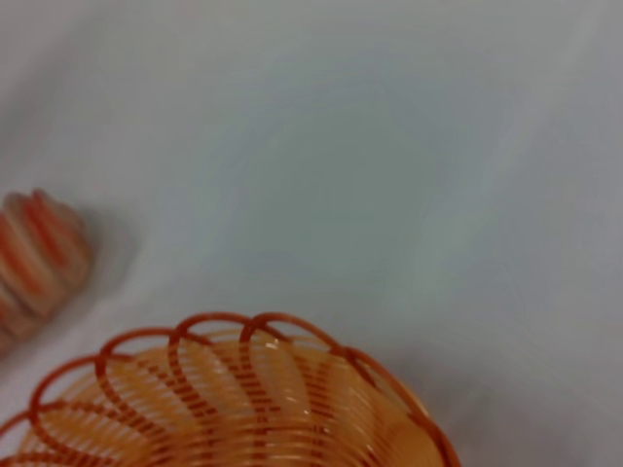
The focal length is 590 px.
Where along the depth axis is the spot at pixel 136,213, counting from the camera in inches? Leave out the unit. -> 12.5
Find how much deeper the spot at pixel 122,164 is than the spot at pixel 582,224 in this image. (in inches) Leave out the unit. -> 3.7
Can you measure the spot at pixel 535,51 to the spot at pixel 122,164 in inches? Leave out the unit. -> 9.0
